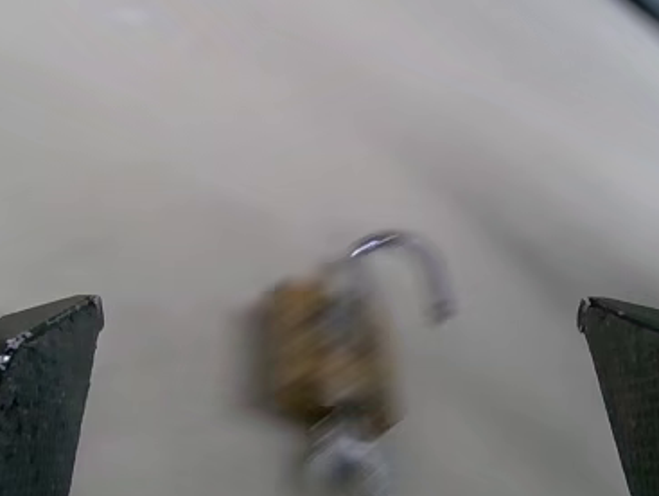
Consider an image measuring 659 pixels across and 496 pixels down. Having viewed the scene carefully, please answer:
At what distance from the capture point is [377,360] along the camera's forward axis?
0.132m

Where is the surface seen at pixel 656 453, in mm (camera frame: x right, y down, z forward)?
(38, 24, 84)

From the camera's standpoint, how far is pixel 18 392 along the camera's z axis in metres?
0.070

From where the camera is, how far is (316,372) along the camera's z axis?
12.0 cm

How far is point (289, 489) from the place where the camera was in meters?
0.111

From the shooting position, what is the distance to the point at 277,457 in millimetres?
114

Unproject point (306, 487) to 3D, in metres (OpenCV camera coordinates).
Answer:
(-0.004, 0.039, 0.113)

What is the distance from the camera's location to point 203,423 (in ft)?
0.357

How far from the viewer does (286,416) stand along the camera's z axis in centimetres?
12.0

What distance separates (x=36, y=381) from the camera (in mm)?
75

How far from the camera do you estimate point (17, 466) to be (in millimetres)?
69
